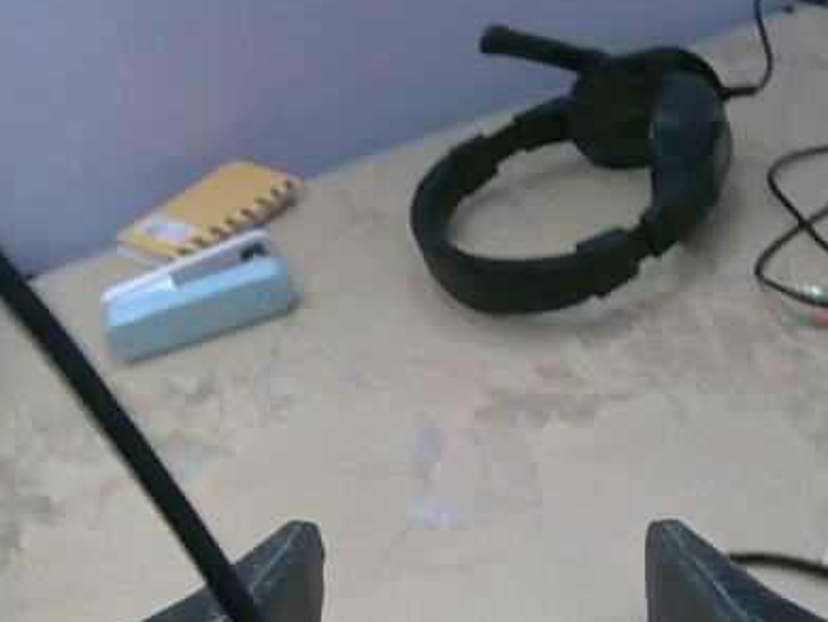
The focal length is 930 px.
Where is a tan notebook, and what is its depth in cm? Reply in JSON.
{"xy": [245, 192], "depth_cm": 60.9}
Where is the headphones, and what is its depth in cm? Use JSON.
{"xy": [646, 77], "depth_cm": 51.4}
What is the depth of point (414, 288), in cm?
51.8
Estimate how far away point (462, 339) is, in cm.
47.9
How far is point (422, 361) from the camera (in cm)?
47.2
